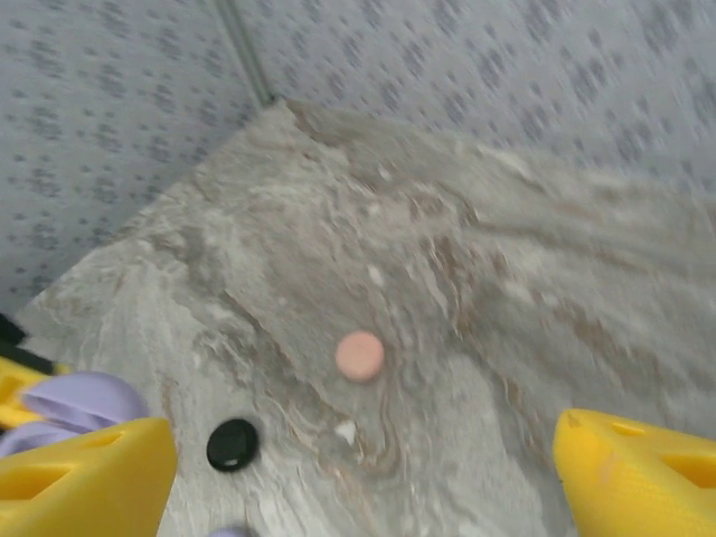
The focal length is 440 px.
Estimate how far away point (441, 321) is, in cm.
44.7
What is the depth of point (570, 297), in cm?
42.9
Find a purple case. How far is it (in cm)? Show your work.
Pixel: (85, 402)
Edge pixels: (32, 411), (135, 392)
Span in pixels = sqrt((135 - 32)^2 + (411 - 392)^2) = 105 px
Physical span ≈ 3.8 cm
Depth = focal length * physical span / span in pixels = 440 * 3.8 / 105 = 15.9 cm
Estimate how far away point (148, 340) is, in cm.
53.1
